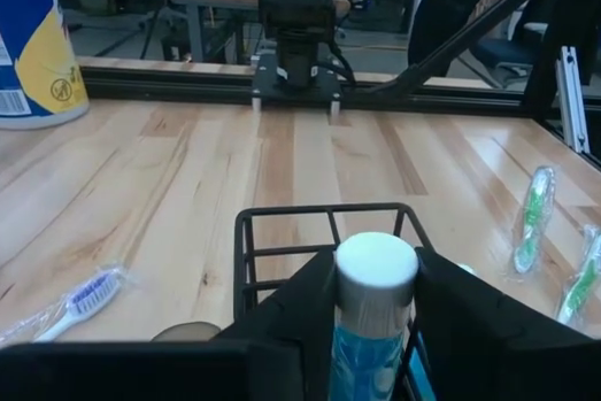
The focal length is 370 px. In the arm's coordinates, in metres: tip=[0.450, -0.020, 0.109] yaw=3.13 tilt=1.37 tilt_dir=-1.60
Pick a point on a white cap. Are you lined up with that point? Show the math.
White cap: at (377, 261)
Where the gripper would land if lowered vertically: (376, 262)
Offset right in the picture ~ -0.001 m
Offset up in the picture ~ -0.010 m
Picture right, in the arm's axes = (cos(yaw), sin(yaw)) = (cos(3.13), sin(3.13)) = (-1.000, 0.012)
Picture up, in the arm's axes = (-sin(yaw), cos(yaw)) = (-0.012, -1.000)
Move = offset right * picture right + offset up * picture up = -0.001 * (-1.000, 0.012) + (-0.010) * (-0.012, -1.000) = (0.001, 0.010) m
New position = tip + move = (0.450, -0.020) + (0.001, 0.010) = (0.451, -0.010) m
Length of the move = sqrt(0.001**2 + 0.010**2) = 0.010 m
Lined up (within 0.02 m)? 0.010 < 0.02, so yes
